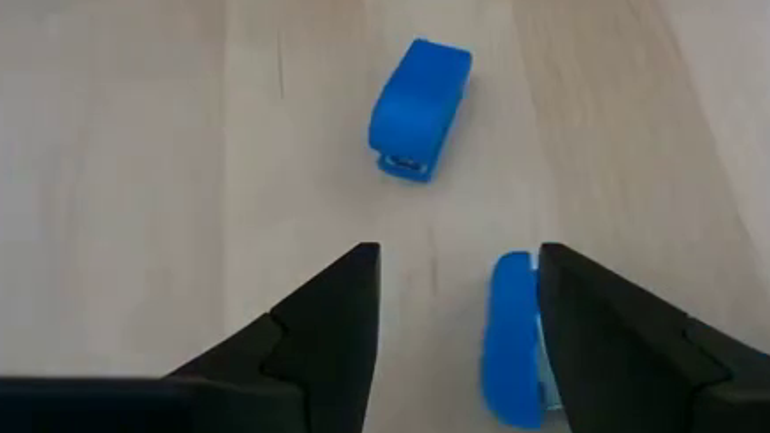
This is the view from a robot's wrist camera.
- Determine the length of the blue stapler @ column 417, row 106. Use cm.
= 3.9
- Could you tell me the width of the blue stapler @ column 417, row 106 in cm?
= 1.9
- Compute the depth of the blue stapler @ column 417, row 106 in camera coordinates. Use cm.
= 14.7
